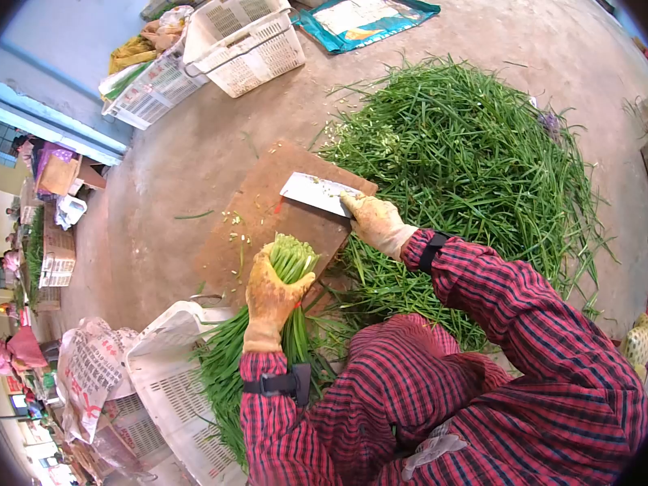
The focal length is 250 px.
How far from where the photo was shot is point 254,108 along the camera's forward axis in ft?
3.188

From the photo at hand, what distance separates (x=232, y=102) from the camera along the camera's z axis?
102.4 centimetres

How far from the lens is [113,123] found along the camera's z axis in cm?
99.0

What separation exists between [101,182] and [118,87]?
1037 millimetres

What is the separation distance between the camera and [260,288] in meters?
0.376

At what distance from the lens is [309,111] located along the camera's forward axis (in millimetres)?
896

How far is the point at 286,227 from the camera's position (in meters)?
0.569

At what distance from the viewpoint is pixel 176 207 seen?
1012mm

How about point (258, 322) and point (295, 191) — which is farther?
point (295, 191)

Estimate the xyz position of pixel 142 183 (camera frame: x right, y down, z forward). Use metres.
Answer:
(-1.070, -0.351, 1.154)

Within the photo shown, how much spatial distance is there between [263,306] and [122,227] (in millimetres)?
1408

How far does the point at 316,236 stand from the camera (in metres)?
0.547

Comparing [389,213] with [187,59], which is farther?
[187,59]

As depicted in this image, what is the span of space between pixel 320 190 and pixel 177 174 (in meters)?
0.912

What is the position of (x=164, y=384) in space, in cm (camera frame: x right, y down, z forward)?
(-58.6, 52.5, 66.8)

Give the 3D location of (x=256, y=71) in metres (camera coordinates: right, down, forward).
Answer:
(-0.306, -0.774, 0.901)

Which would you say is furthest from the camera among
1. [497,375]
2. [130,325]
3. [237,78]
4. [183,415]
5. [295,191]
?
[130,325]

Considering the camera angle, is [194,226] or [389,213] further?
[194,226]

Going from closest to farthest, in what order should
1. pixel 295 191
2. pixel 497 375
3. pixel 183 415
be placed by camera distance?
pixel 497 375 < pixel 295 191 < pixel 183 415

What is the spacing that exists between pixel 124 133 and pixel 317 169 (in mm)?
1573

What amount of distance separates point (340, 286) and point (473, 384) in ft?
1.767

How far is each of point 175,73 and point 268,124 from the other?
0.738 m

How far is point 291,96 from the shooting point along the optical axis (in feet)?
3.059
